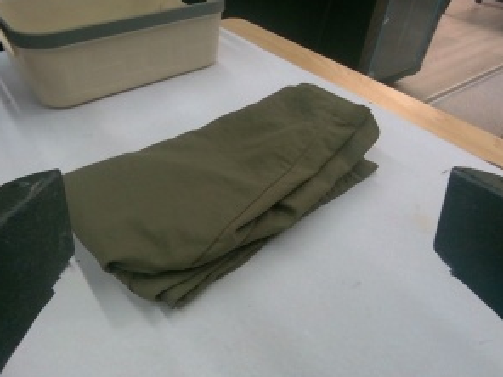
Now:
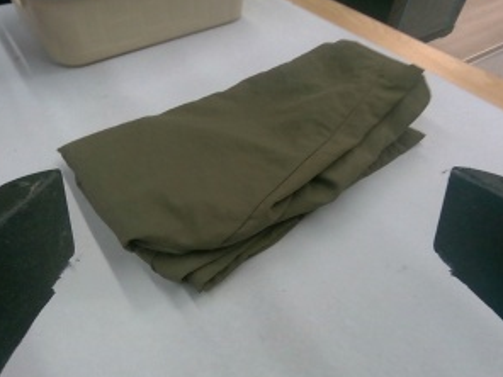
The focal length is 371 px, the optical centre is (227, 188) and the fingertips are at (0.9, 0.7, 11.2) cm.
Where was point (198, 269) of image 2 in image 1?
[170, 288]
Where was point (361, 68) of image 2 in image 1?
[317, 108]
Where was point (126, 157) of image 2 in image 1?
[107, 189]
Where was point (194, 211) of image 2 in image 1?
[167, 236]
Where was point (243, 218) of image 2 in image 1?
[211, 241]
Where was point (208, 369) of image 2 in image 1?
out of view
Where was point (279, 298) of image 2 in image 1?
[245, 312]
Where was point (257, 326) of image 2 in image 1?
[224, 339]
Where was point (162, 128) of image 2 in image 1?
[140, 163]
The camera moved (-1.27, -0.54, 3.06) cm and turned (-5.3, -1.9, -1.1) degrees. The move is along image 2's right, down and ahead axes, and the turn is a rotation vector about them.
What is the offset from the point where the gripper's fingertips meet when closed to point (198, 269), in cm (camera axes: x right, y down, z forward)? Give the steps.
In image 1: (170, 288)
Lens distortion: small
Without the rotation = (170, 288) rotated by (5.3, 1.9, 1.1) degrees = (182, 251)
Parallax in y = 251 − 269 = -18 px
Pixels from centre = 251 − 188 = 63 px
Depth = (focal length × move down − pixels from centre × move ahead) / parallax = (371 × (-0.54) − 63 × 3.06) / (-18) = (-200.34 − 192.78) / (-18) = -393.12 / (-18) = 21.8 cm
Right of the camera = (x − centre x) × depth / focal length = (198 − 227) × 21.8 / 371 = -1.7 cm
Down from the camera = (y − centre y) × depth / focal length = (269 − 188) × 21.8 / 371 = 4.8 cm
From the fingertips = (right, down, depth) − fingertips = (-1.7, 4.8, 21.8) − (0.9, 0.7, 11.2) = (-2.6, 4.1, 10.6) cm
Would closing now pinch that exact spot? no
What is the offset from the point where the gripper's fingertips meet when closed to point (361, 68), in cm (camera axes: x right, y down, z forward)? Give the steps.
In image 1: (317, 108)
Lens distortion: small
Without the rotation = (317, 108) rotated by (5.3, 1.9, 1.1) degrees = (334, 72)
Parallax in x = 334 − 361 = -27 px
Pixels from centre = 334 − 227 = 107 px
Depth = (focal length × move right − pixels from centre × move ahead) / parallax = (371 × (-1.27) − 107 × 3.06) / (-27) = (-471.17 − 327.42) / (-27) = -798.59 / (-27) = 29.6 cm
Right of the camera = (x − centre x) × depth / focal length = (361 − 227) × 29.6 / 371 = 10.7 cm
Down from the camera = (y − centre y) × depth / focal length = (68 − 188) × 29.6 / 371 = -9.6 cm
From the fingertips = (right, down, depth) − fingertips = (10.7, -9.6, 29.6) − (0.9, 0.7, 11.2) = (9.8, -10.3, 18.4) cm
Would closing now pinch that exact spot? no
